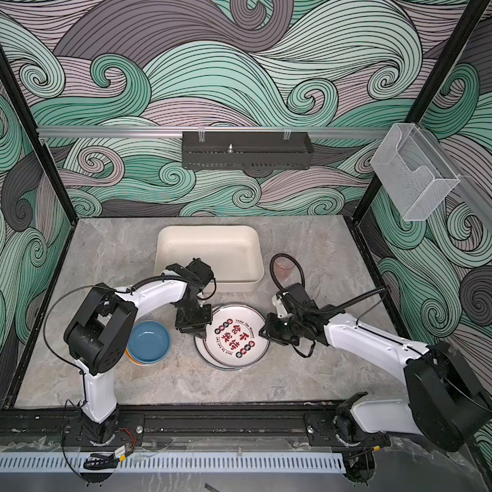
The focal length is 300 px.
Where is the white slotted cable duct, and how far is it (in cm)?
(228, 461), 71.0 cm
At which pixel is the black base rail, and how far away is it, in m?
(7, 424), 0.762 m
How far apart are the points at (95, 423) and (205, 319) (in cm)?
33.9
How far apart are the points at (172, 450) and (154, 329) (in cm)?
29.1
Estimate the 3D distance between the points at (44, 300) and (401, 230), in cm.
126.8
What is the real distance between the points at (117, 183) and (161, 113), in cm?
33.8
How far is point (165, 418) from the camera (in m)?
0.776
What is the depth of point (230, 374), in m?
0.841
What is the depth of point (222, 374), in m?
0.839
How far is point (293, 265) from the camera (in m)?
0.879
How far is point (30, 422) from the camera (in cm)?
76.4
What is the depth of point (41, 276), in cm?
104.5
